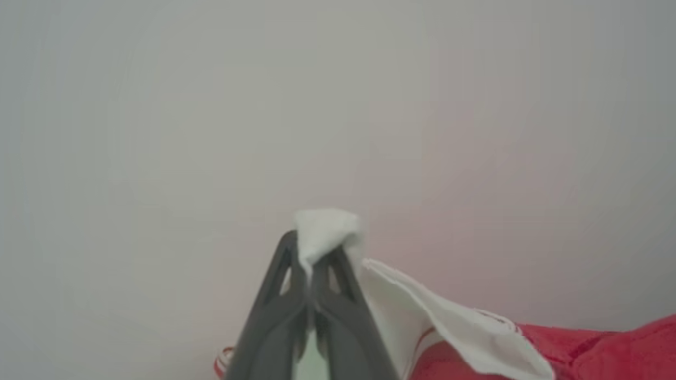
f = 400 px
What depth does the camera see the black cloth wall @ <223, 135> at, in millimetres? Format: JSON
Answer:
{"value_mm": null}
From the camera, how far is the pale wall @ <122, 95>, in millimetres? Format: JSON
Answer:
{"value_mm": 212}
